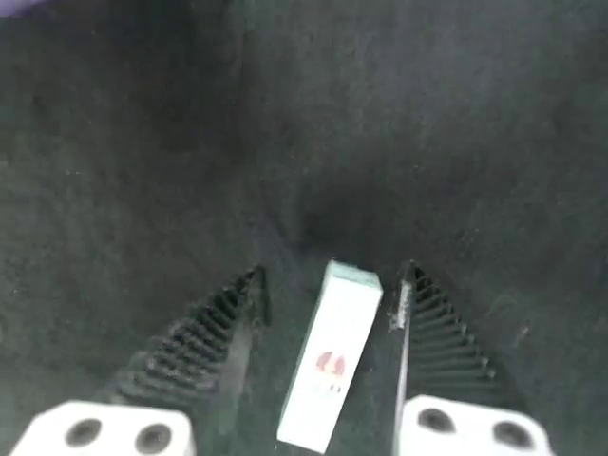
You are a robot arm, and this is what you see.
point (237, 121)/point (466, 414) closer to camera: point (466, 414)
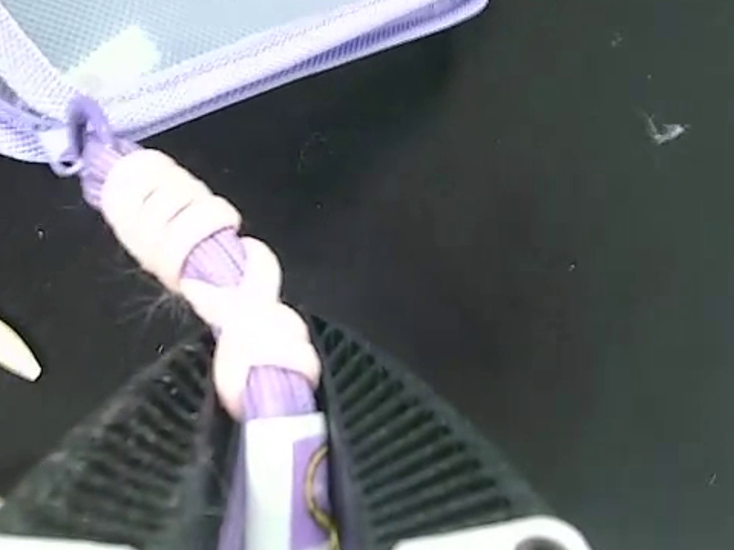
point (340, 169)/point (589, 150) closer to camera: point (340, 169)
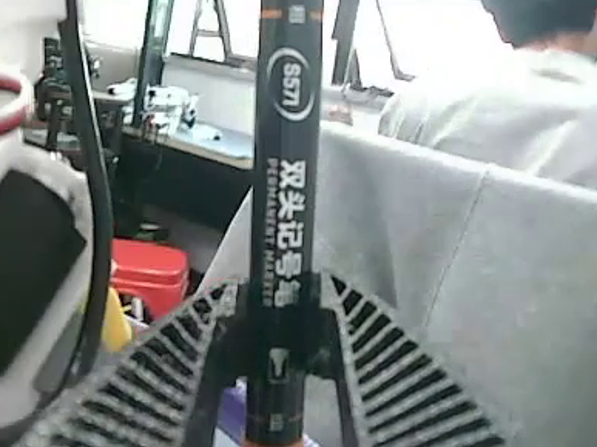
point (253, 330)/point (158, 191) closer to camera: point (253, 330)
